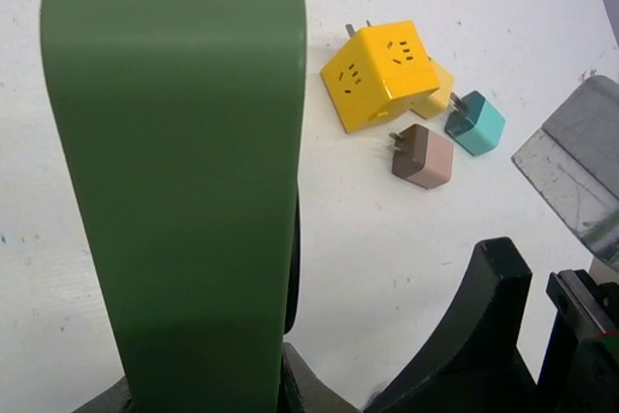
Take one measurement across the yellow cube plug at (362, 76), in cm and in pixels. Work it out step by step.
True span: about 7.8 cm
Endpoints: (329, 92), (423, 49)
Apparent span = sqrt((423 - 329)^2 + (92 - 49)^2) = 103 px
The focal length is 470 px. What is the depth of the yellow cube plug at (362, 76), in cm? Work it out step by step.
Distance from the camera = focal length * true span / apparent span = 470 * 7.8 / 103 = 35.6 cm
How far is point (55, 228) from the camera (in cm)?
29.0
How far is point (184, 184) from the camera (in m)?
0.062
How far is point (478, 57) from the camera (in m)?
0.484
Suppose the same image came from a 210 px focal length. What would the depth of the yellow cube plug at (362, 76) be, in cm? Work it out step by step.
Distance from the camera = focal length * true span / apparent span = 210 * 7.8 / 103 = 15.9 cm
